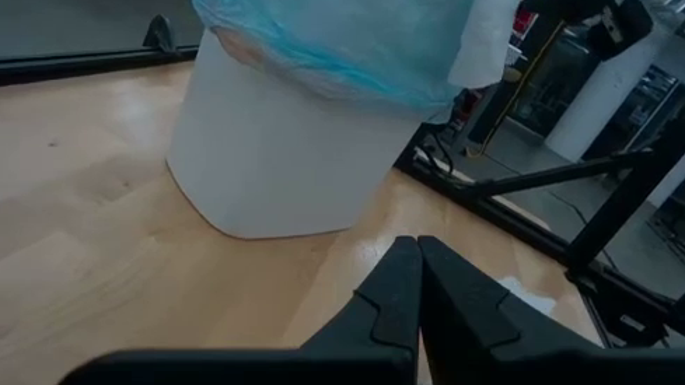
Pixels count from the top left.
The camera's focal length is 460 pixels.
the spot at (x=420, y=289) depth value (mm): 79
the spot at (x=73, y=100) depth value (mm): 479
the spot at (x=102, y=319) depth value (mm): 288
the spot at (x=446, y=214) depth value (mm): 690
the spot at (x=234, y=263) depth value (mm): 383
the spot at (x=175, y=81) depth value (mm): 633
